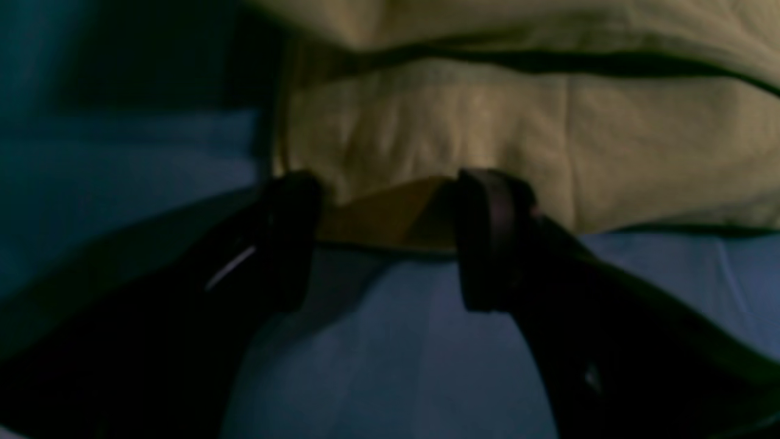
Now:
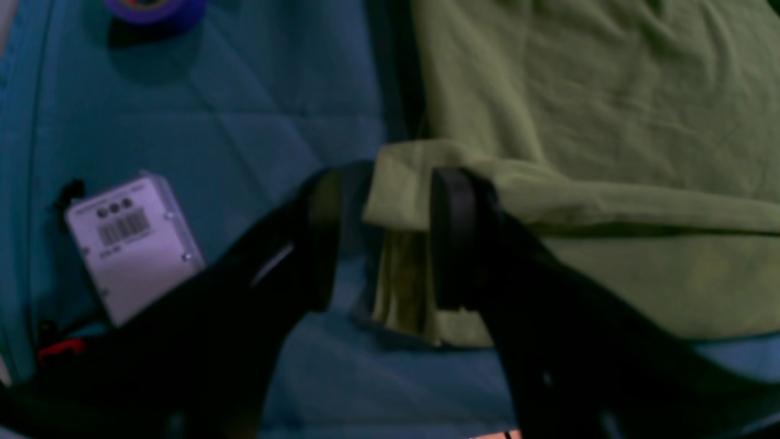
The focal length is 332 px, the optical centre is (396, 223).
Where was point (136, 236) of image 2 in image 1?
out of view
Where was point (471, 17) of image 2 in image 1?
out of view
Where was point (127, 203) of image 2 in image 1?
out of view
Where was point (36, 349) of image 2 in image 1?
out of view
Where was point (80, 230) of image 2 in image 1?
out of view
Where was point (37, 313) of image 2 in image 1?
out of view
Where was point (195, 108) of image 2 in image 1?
out of view
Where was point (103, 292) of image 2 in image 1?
out of view
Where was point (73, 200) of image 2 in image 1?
out of view
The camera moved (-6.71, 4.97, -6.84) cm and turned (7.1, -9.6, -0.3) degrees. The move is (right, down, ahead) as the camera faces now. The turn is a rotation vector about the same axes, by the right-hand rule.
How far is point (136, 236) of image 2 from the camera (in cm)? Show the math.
Same point in image 1: out of view, so can't triangulate
Depth by eye ≈ 16.7 cm
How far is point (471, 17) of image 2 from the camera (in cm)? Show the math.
Same point in image 1: out of view, so can't triangulate
Depth by eye ≈ 19.5 cm
